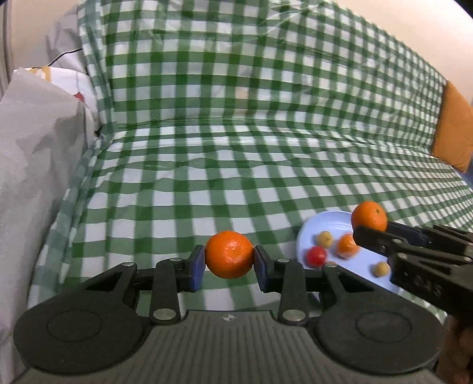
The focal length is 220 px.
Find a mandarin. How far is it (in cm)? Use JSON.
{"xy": [229, 251], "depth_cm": 13.5}
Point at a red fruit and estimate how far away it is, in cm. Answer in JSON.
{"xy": [315, 256], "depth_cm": 28.7}
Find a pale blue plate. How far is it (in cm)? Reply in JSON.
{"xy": [310, 233], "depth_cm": 32.8}
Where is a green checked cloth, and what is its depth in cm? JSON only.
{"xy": [236, 177], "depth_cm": 41.4}
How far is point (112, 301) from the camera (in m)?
0.060
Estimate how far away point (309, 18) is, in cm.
42.4
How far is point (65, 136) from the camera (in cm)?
28.7
